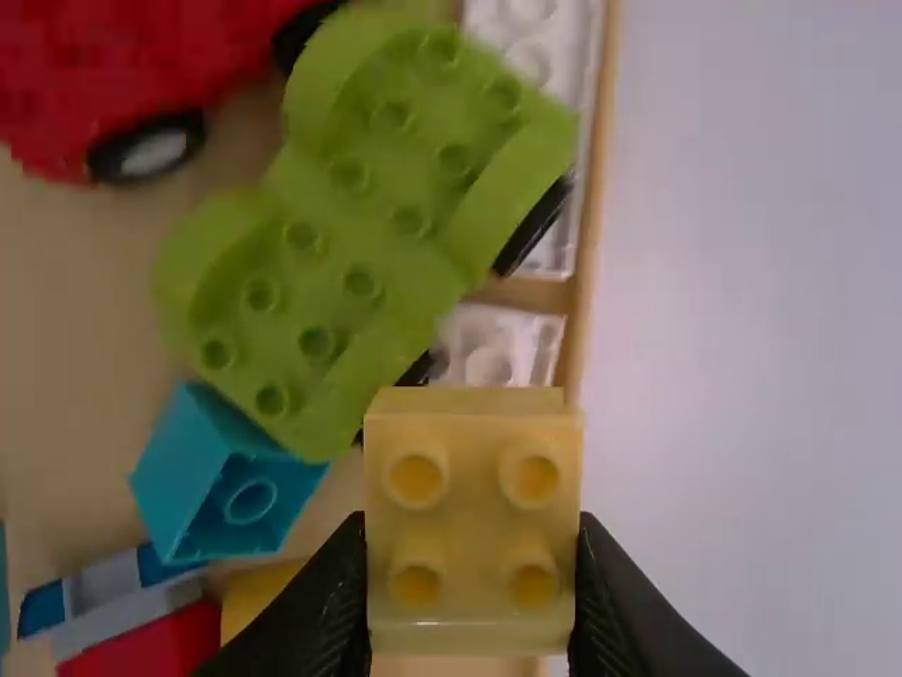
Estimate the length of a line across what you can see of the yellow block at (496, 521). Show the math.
True span ~ 3.3 cm
Edge pixels: (365, 521), (578, 521)
Span in pixels = 578 - 365 = 213 px
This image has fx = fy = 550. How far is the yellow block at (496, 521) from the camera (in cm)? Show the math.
Distance from the camera = focal length * true span / span in pixels = 550 * 3.3 / 213 = 8.5 cm
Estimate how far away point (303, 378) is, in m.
0.120
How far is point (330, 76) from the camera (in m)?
0.108
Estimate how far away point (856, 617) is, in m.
0.179
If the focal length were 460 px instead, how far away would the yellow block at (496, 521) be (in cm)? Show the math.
Distance from the camera = focal length * true span / span in pixels = 460 * 3.3 / 213 = 7.1 cm
